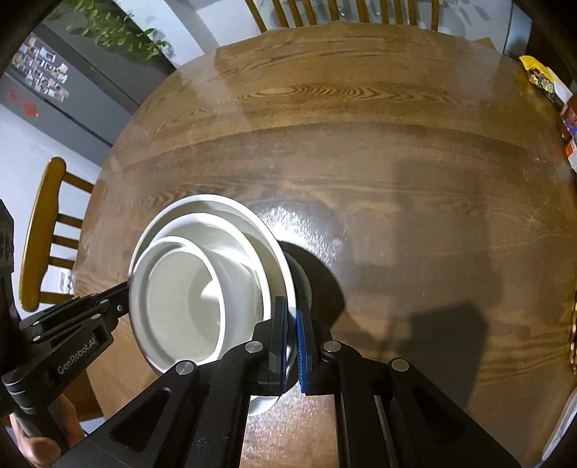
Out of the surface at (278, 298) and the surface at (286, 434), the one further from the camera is the surface at (286, 434).
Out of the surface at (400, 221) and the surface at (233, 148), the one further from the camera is the surface at (233, 148).
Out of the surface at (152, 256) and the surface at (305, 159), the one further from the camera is the surface at (305, 159).
